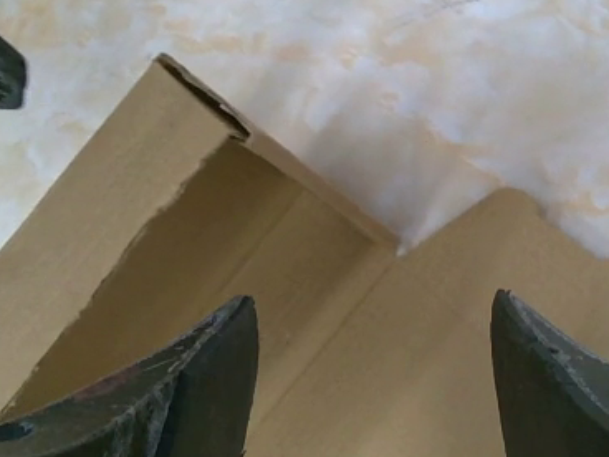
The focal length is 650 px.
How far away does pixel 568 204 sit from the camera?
0.22 meters

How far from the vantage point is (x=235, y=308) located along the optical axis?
0.439 feet

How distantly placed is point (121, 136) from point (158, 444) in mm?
124

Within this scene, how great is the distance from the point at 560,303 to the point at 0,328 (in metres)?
0.17

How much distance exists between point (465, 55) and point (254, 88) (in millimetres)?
95

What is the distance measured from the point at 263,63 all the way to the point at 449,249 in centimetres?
12.2

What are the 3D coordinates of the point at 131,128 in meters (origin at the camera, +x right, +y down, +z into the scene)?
(-0.048, -0.028, 0.190)

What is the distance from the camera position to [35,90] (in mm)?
349

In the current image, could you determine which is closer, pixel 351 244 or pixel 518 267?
pixel 518 267

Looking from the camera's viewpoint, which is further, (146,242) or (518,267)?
(518,267)

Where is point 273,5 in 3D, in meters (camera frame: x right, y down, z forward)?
(-0.013, -0.102, 0.299)

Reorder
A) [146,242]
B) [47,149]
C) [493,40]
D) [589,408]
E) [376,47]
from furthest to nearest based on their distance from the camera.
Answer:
[47,149] > [376,47] > [493,40] > [146,242] > [589,408]

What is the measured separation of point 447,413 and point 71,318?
125 mm

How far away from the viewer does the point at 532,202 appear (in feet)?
0.74

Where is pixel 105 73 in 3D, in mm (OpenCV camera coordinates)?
(-97, -76, 332)

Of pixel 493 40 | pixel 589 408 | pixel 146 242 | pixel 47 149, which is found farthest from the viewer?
pixel 47 149

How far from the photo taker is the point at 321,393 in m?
0.24

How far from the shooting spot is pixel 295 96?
0.923ft

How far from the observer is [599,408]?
80 mm

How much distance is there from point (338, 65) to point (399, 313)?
11.0cm

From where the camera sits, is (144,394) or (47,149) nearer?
(144,394)

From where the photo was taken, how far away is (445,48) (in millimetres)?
256

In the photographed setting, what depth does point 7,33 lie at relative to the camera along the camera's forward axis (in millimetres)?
370
